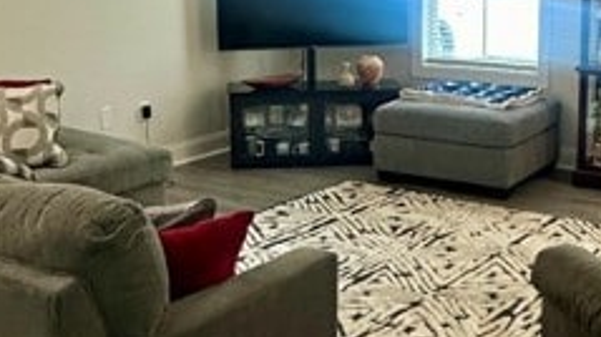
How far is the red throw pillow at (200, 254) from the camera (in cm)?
227.0
